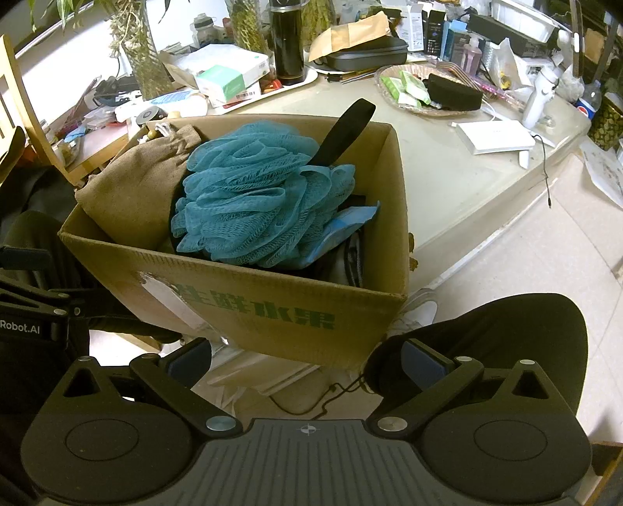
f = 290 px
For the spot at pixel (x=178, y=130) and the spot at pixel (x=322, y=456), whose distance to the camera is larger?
The spot at pixel (x=178, y=130)
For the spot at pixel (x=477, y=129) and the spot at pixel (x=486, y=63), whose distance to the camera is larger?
The spot at pixel (x=486, y=63)
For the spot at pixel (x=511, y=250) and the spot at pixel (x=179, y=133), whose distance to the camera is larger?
The spot at pixel (x=511, y=250)
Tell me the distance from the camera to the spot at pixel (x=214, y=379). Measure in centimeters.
About 30.6 centimetres
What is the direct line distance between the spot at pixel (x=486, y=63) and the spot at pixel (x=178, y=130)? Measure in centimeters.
About 82.1 centimetres
